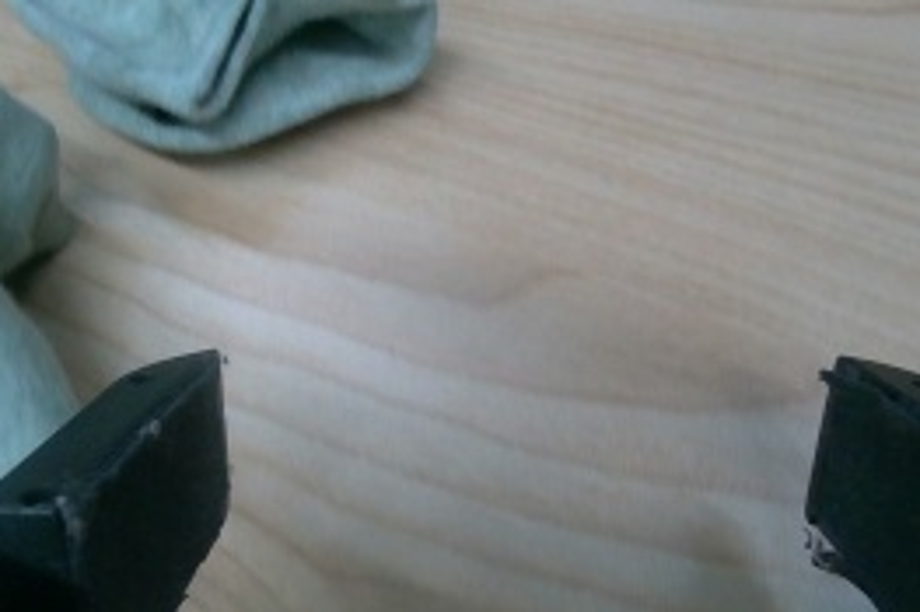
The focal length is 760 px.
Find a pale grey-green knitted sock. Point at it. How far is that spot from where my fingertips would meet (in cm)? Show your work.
Where the fingertips would meet: at (502, 421), depth ≈ 11.2 cm
Pale grey-green knitted sock: at (218, 40), depth ≈ 14.1 cm
Ahead = object depth - fingertip depth = 14.1 - 11.2 = 2.9 cm
Right of the fingertips ≈ -5.0 cm
Down from the fingertips ≈ -6.9 cm
Total distance = √(ahead² + right² + down²) = √(2.9² + (-5.0)² + (-6.9)²) = 9.0 cm
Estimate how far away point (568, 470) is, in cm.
12.3
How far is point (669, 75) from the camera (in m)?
0.162
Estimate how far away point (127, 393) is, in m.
0.085
